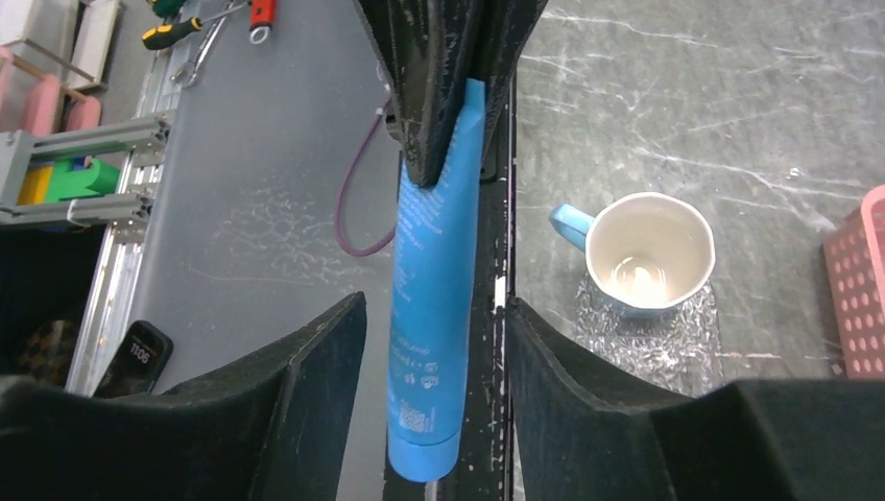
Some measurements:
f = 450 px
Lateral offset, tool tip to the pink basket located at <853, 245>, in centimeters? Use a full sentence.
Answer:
The side offset from the fingertips to the pink basket located at <853, 245> works out to 30 centimeters to the right.
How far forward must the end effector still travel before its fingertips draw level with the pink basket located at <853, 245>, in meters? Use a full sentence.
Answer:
Depth-wise, along the approach, the pink basket located at <853, 245> lies in front of the fingers by 0.13 meters.
